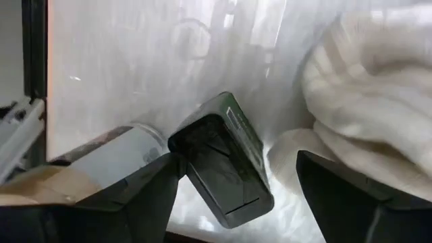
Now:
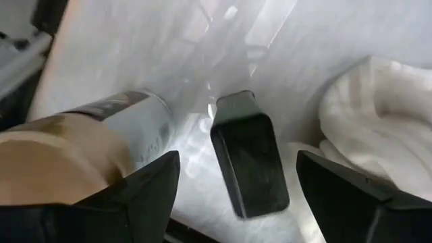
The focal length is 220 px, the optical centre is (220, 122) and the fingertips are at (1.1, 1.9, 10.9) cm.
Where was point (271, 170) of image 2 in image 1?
[240, 171]
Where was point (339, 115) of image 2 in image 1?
[323, 88]
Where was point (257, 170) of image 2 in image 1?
[227, 173]
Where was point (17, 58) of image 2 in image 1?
[19, 127]
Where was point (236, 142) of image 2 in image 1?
[193, 151]
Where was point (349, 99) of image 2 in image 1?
[332, 67]
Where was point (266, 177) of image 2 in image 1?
[239, 179]
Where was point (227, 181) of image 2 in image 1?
[200, 191]
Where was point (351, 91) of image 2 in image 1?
[330, 58]
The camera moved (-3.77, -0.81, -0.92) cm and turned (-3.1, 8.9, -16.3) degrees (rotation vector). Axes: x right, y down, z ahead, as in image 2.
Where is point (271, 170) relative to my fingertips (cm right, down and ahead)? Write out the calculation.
Same point in image 1: (240, 171)
Lens distortion: small
Without the rotation = (240, 171) rotated by (3.1, -8.9, 16.3) degrees = (193, 158)
Disparity in x = 193 - 271 = -78 px
Pixels from centre = 193 - 220 = -27 px
Depth = (focal length * move right - pixels from centre * move ahead) / disparity = (220 * (-3.77) - (-27) * (-0.92)) / (-78) = (-829.4 - 24.84) / (-78) = -854.24 / (-78) = 11.0 cm
Right of the camera = (x - centre x) * depth / focal length = (271 - 220) * 11.0 / 220 = 2.5 cm
Down from the camera = (y - centre y) * depth / focal length = (170 - 122) * 11.0 / 220 = 2.4 cm
From the fingertips = (right, down, depth) - fingertips = (2.5, 2.4, 11.0) - (1.1, 1.9, 10.9) = (1.4, 0.5, 0.1) cm
If I closed now, would that point be between the fingertips? yes
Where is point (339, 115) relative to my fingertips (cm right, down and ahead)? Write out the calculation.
Same point in image 1: (323, 88)
Lens distortion: small
Without the rotation = (323, 88) rotated by (3.1, -8.9, 16.3) degrees = (291, 102)
Disparity in x = 291 - 339 = -48 px
Pixels from centre = 291 - 220 = 71 px
Depth = (focal length * move right - pixels from centre * move ahead) / disparity = (220 * (-3.77) - 71 * (-0.92)) / (-48) = (-829.4 - (-65.32)) / (-48) = -764.08 / (-48) = 15.9 cm
Right of the camera = (x - centre x) * depth / focal length = (339 - 220) * 15.9 / 220 = 8.6 cm
Down from the camera = (y - centre y) * depth / focal length = (115 - 122) * 15.9 / 220 = -0.5 cm
From the fingertips = (right, down, depth) - fingertips = (8.6, -0.5, 15.9) - (1.1, 1.9, 10.9) = (7.5, -2.4, 5.0) cm
If I closed now, would that point be between the fingertips? no
